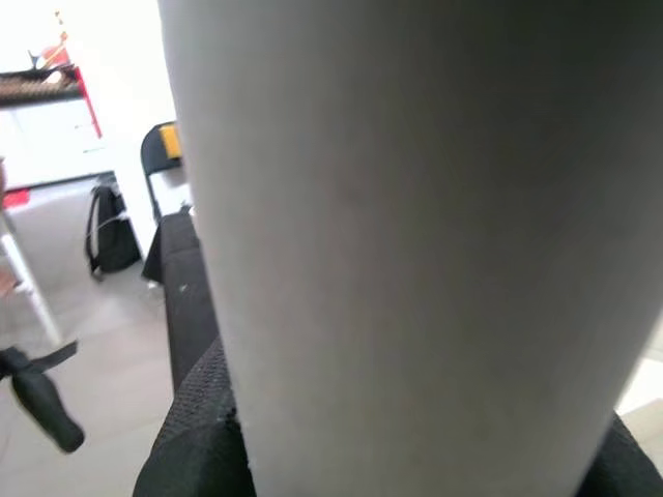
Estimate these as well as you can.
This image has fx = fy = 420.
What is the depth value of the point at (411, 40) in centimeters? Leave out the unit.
4.2
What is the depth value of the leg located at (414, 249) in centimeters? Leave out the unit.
4.7
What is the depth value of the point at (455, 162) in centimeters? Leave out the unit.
4.4
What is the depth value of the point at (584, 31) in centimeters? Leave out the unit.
4.0
